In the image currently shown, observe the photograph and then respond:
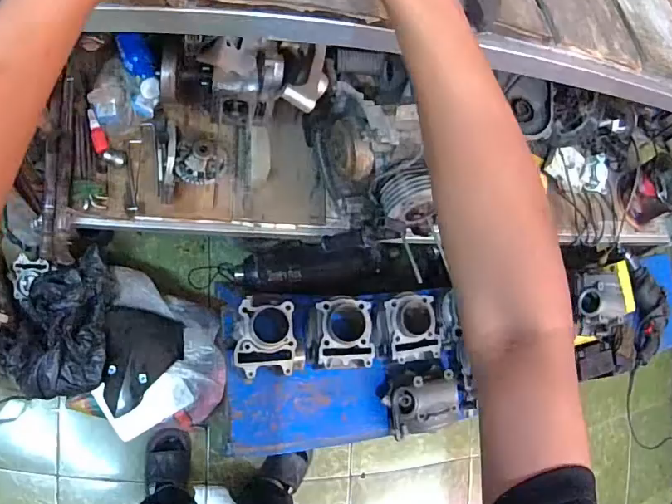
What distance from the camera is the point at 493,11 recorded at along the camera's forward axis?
40.6 centimetres

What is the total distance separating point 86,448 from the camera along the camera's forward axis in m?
1.178

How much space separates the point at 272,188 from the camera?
95.2 centimetres

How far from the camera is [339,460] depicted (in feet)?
4.430

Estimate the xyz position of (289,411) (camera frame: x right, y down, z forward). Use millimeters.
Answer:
(-71, 281, 879)

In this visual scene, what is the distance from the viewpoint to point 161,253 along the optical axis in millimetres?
1349

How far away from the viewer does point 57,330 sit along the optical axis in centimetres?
100.1

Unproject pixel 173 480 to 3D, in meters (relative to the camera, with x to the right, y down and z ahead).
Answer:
(-0.363, 0.573, 1.132)

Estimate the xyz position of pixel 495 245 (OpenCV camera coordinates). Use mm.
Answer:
(98, -2, 302)

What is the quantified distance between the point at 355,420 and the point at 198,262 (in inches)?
26.99

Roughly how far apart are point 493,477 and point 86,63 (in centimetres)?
96.4

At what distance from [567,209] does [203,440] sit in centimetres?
110.1

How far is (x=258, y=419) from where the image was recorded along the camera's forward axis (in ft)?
2.802

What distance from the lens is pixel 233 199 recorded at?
923 mm

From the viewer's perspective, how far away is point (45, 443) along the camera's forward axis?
1130mm
